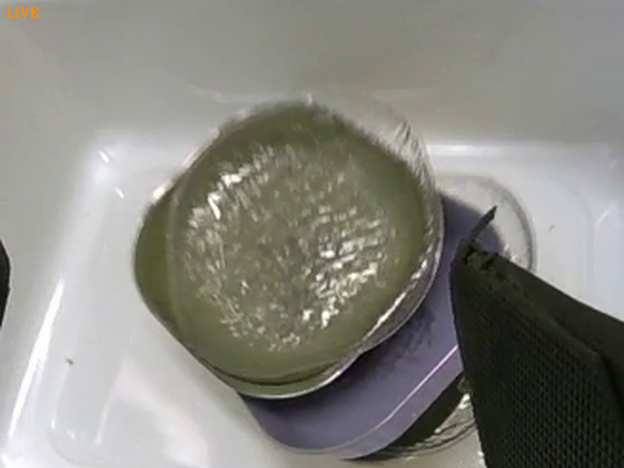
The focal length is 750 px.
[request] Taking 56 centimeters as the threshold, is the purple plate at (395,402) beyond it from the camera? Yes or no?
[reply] no
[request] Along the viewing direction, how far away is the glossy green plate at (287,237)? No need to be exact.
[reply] 40 centimeters
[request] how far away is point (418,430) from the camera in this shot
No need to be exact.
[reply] 35 centimeters
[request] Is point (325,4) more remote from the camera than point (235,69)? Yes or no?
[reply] no
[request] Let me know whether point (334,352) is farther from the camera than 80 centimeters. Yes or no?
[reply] no
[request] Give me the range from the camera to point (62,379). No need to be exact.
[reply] 48 centimeters
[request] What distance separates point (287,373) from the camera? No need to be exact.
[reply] 36 centimeters
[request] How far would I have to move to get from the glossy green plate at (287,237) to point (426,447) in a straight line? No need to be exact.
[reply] 12 centimeters
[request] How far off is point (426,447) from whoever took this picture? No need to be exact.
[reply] 36 centimeters
